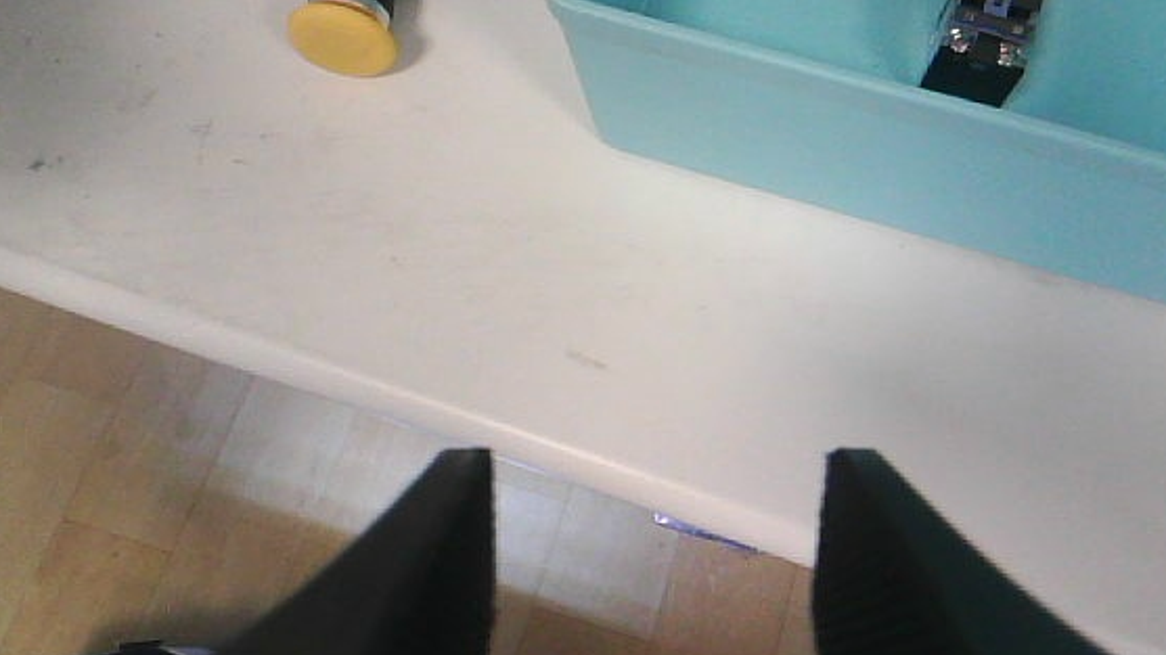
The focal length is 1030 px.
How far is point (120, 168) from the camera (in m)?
0.377
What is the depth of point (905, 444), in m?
0.344
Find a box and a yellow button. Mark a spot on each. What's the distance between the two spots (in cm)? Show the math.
Box: pixel (748, 11), depth ≈ 39.4 cm
Yellow button: pixel (338, 36), depth ≈ 36.9 cm
Difference in the image plane ≈ 14.9 cm
Depth difference = 39.4 − 36.9 = 2.5 cm
Total distance = √(difference in the image plane² + depth difference²) = √(14.9² + 2.5²) = 15.1 cm
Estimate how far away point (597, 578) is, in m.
1.096
